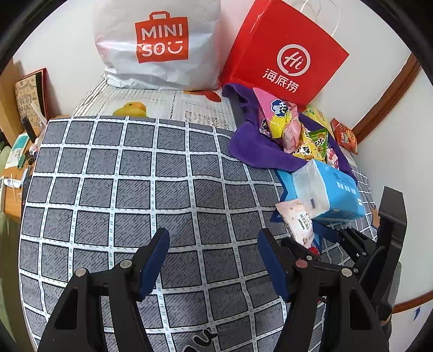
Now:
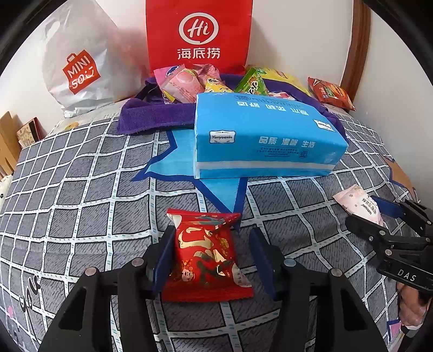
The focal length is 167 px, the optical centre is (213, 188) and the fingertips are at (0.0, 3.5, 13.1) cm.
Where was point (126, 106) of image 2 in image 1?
[252, 136]
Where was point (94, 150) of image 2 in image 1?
[218, 175]
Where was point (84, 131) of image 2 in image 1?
[180, 133]
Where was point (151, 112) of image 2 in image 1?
[277, 156]
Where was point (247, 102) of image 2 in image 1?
[339, 183]
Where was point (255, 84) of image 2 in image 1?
[322, 140]
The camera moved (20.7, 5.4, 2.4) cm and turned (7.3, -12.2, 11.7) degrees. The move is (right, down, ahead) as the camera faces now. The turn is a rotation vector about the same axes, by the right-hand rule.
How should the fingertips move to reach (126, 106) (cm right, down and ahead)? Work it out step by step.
Same point in image 1: (252, 136)
Lens distortion: too large to triangulate
Depth by eye ≈ 18.8 cm
Right of the camera ≈ -12.1 cm
Down from the camera ≈ -11.4 cm
From the fingertips = (right, down, depth) - fingertips = (-12.1, -11.4, 18.8) - (0.0, 3.5, 13.1) = (-12.1, -14.9, 5.7) cm
Would the fingertips close on that exact spot? no
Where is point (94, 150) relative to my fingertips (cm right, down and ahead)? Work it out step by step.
Same point in image 1: (218, 175)
Lens distortion: too large to triangulate
Depth by eye ≈ 17.7 cm
Right of the camera ≈ -15.8 cm
Down from the camera ≈ -4.9 cm
From the fingertips = (right, down, depth) - fingertips = (-15.8, -4.9, 17.7) - (0.0, 3.5, 13.1) = (-15.8, -8.4, 4.6) cm
Would the fingertips close on that exact spot? no
